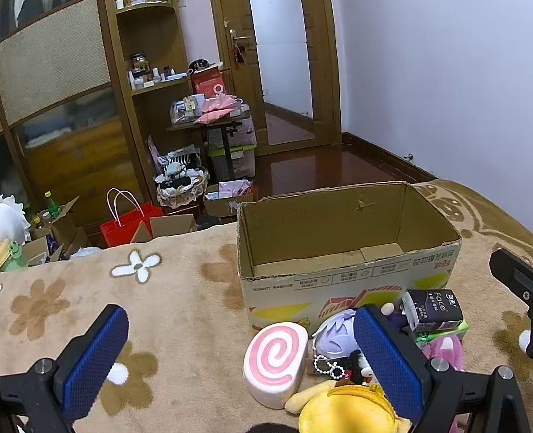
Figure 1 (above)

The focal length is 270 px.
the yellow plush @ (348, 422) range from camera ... 162 mm
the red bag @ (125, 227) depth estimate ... 837 mm
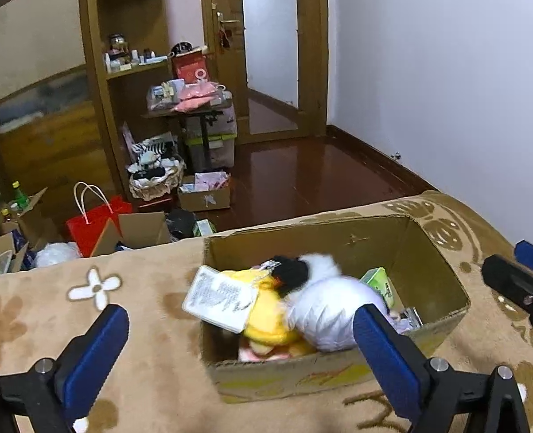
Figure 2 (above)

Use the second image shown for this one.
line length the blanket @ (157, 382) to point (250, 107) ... 1932 mm
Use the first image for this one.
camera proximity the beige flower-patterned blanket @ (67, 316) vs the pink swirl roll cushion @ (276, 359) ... the pink swirl roll cushion
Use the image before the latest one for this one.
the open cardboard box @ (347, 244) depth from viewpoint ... 397 mm
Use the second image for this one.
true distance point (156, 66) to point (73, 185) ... 728 mm
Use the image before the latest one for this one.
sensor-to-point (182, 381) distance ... 247 mm
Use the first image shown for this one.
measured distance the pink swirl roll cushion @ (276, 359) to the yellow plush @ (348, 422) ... 89 mm
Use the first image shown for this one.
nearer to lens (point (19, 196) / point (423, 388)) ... point (423, 388)
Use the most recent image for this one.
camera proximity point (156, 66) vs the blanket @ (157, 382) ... the blanket @ (157, 382)
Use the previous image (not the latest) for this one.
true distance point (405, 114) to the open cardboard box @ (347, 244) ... 1481 mm
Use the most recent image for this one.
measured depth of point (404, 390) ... 62 mm
